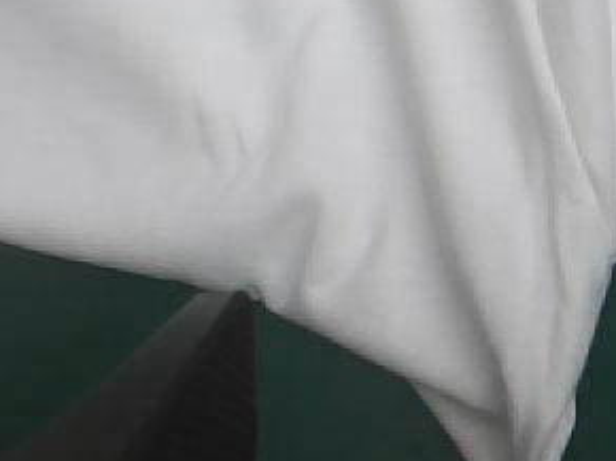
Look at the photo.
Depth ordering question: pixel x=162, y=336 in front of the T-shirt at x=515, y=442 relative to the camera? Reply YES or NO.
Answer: YES
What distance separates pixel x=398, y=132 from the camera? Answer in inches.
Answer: 10.1 in
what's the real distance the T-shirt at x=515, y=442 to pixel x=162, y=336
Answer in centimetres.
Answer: 14.7 cm
